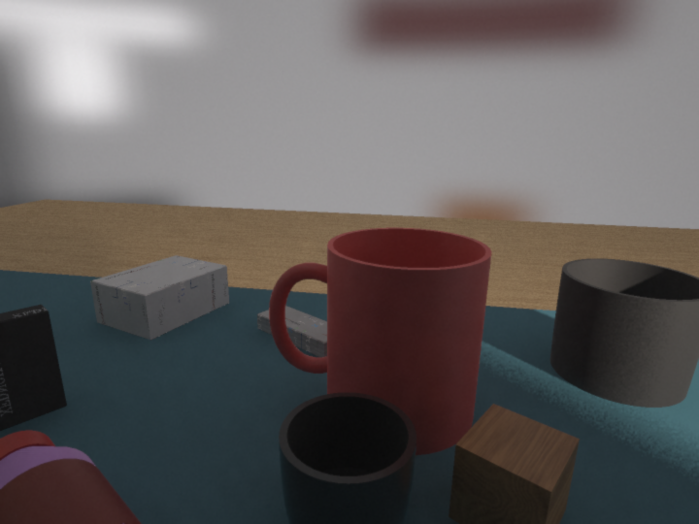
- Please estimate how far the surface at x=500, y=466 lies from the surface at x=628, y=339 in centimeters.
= 15.2
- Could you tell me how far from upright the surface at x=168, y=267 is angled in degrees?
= 90
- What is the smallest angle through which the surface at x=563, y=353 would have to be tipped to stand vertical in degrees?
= 2
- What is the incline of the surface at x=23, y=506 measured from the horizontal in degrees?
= 18
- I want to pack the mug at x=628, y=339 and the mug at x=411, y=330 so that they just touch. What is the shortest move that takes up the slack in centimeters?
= 7.8
